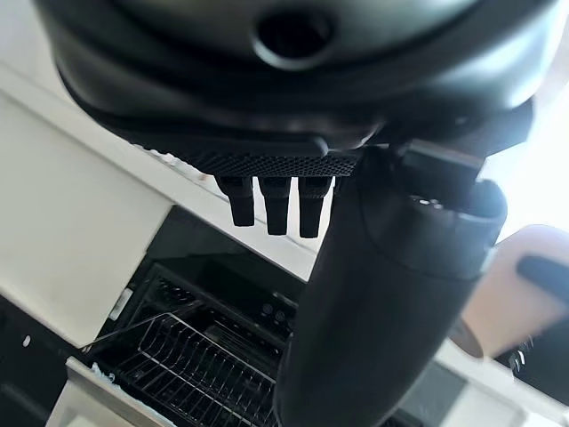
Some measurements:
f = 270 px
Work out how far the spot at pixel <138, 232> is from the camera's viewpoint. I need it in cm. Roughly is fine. approximately 48 centimeters
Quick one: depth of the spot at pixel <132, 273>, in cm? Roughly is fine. approximately 49 centimeters
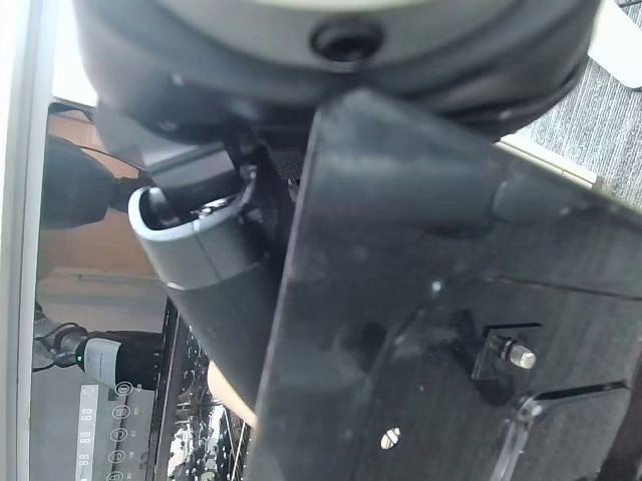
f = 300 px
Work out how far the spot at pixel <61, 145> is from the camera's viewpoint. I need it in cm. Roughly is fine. approximately 20 centimeters
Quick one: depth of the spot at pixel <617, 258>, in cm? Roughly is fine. approximately 9 centimeters
